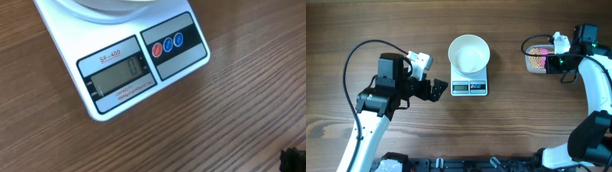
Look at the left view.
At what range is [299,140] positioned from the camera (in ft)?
1.323

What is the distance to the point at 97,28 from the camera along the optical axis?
29.3 centimetres

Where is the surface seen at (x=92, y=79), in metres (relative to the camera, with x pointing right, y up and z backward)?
(-0.056, 0.006, -0.287)

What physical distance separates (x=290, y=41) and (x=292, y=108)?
91mm

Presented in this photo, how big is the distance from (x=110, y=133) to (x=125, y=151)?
0.022 meters

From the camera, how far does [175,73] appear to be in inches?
12.97

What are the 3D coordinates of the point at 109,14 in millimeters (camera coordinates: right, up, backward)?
(-40, 65, -282)

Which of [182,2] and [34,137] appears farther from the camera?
[182,2]

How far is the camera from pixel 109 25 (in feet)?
0.976

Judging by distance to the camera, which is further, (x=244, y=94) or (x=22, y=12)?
(x=244, y=94)

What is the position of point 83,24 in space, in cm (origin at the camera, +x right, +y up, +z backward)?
(-6.5, 5.8, -28.8)

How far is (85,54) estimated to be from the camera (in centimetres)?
28.5

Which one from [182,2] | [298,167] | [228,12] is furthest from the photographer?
[228,12]

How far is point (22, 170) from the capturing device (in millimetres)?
271

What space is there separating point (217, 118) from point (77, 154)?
0.158 meters

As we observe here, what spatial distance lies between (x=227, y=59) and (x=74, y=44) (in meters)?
0.187

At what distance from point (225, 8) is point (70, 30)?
0.672ft

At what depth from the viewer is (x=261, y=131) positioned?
0.382 m

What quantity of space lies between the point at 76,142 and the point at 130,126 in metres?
0.054

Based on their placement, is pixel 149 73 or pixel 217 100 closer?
pixel 149 73

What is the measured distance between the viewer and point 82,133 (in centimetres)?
29.6

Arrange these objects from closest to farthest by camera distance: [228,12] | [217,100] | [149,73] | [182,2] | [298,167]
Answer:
1. [298,167]
2. [149,73]
3. [182,2]
4. [217,100]
5. [228,12]

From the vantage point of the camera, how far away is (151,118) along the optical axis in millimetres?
326
